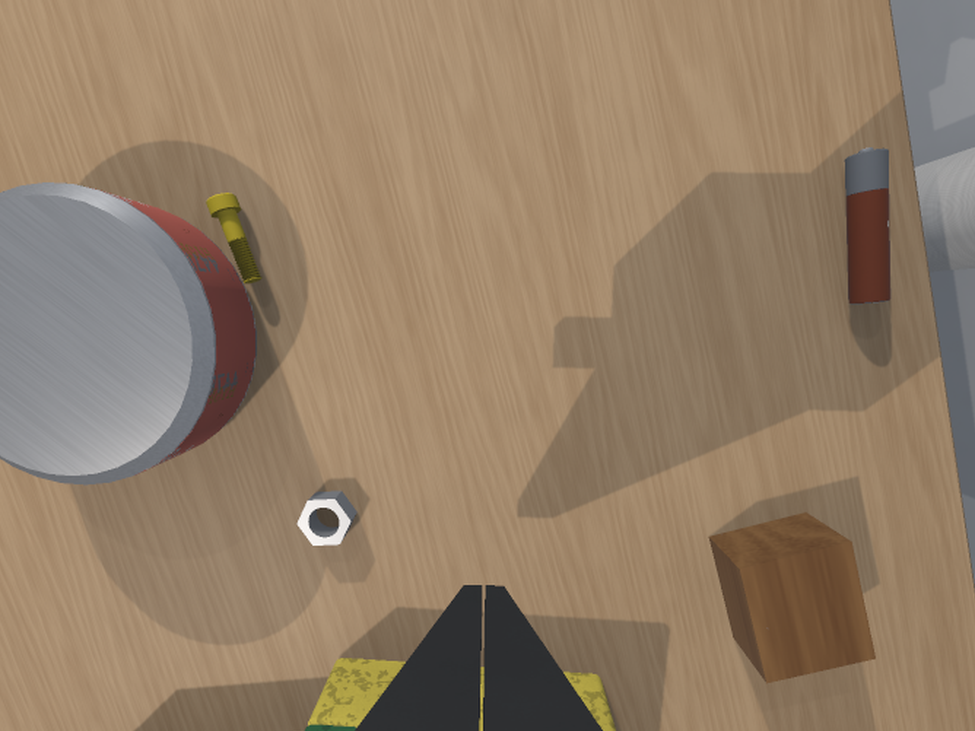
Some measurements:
need to line up on point (666, 422), how much each way
[centimeters] Return JSON. Use signs: + is right and up.
Answer: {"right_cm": 6.0, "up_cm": 4.7}
the depth at the block at (793, 597) (centimeters)? Return JSON.
Answer: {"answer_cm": 16.0}
What's the distance between the gripper's fingertips and the nut at (324, 531) (centimeters)? Return JSON.
Answer: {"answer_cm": 6.1}
how far is the can at (91, 333) away from the gripper tips
[centimeters] Return JSON.
Answer: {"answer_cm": 13.2}
